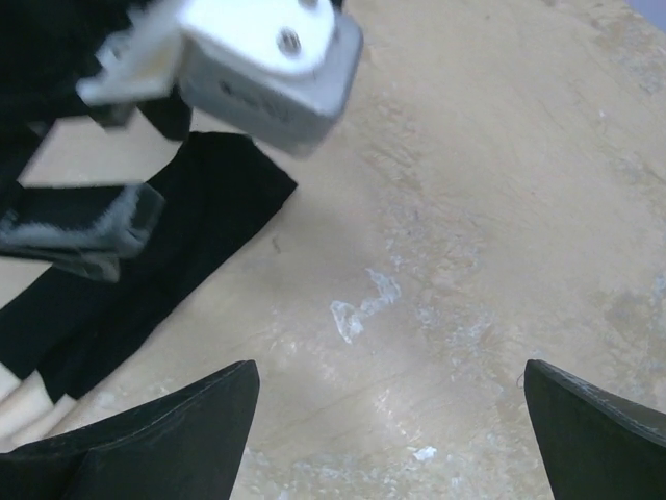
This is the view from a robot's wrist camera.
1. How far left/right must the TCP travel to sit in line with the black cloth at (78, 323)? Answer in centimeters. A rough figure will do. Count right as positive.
-19
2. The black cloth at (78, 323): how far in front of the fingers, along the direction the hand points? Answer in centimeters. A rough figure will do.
10
